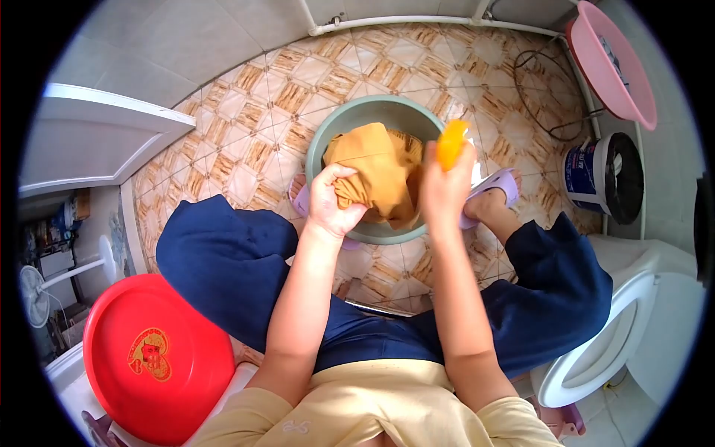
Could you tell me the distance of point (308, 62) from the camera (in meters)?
0.564

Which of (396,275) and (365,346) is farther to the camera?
(396,275)

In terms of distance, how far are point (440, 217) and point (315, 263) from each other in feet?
0.577

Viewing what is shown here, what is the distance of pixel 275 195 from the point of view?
649mm

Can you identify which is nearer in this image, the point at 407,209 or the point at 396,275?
the point at 407,209

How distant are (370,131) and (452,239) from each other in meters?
0.173

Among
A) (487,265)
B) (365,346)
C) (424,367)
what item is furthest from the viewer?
(487,265)

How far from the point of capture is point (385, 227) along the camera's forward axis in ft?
1.805

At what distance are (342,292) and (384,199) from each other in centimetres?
44.9

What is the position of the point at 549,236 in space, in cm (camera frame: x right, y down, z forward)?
(34.5, 1.0, 32.4)

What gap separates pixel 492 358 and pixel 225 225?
1.482ft

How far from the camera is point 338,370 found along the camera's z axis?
298mm

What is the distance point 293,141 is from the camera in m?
0.616

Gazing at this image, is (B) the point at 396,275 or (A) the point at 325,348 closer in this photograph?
(A) the point at 325,348

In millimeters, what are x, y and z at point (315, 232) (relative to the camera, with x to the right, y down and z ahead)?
(-66, 3, 310)

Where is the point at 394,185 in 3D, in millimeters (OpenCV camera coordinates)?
(41, -60, 297)

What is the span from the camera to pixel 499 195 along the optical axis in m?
0.514

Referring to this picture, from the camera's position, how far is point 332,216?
31.3 centimetres

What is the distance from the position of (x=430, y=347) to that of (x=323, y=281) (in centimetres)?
20.6

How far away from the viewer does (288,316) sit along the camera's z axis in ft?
0.952

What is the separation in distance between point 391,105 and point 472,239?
1.571ft

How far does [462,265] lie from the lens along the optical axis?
283 millimetres

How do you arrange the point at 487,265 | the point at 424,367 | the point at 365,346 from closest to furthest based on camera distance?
the point at 424,367 → the point at 365,346 → the point at 487,265
